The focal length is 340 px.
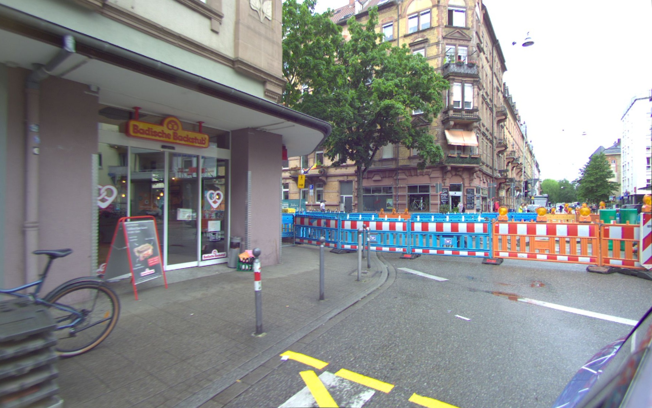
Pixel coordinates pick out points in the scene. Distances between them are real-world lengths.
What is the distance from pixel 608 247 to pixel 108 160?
64.6 feet

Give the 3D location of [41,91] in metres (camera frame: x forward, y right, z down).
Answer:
(4.26, -3.55, -1.32)

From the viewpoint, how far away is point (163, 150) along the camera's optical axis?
6384 mm

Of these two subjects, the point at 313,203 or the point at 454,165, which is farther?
the point at 313,203

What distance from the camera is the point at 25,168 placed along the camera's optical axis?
164 inches

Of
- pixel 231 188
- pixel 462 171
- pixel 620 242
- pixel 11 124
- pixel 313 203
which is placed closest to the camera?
pixel 11 124

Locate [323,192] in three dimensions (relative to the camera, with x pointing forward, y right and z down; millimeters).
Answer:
(33810, 211, -769)

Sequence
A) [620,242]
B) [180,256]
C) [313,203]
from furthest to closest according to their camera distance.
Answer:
[313,203] → [620,242] → [180,256]

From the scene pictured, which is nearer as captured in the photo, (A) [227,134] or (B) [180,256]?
(A) [227,134]

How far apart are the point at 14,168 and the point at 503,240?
49.4ft

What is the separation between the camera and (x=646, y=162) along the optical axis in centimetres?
5258

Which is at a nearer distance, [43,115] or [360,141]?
[43,115]

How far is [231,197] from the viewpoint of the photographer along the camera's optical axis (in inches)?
295

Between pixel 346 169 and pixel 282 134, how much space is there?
24.5 metres

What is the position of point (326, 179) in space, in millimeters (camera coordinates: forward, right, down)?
(33548, 433, -1993)

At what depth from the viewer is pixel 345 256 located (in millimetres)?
9609

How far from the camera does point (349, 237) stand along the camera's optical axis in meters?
16.5

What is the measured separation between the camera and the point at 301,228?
1387 centimetres

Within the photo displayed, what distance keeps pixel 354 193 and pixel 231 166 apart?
2475 cm

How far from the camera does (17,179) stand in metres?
4.12

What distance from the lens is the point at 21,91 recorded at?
4.15 meters

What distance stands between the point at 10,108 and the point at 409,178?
26953mm

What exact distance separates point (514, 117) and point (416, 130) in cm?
3847
